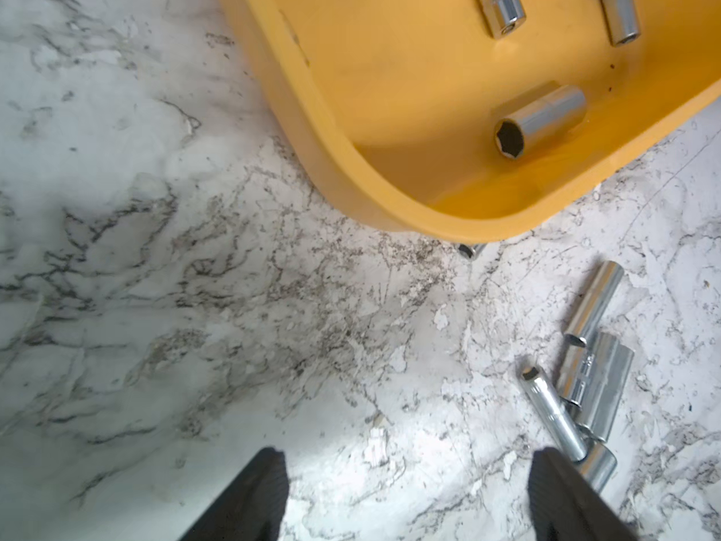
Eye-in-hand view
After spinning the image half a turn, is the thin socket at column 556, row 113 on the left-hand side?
yes
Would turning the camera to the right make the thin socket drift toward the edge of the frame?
no
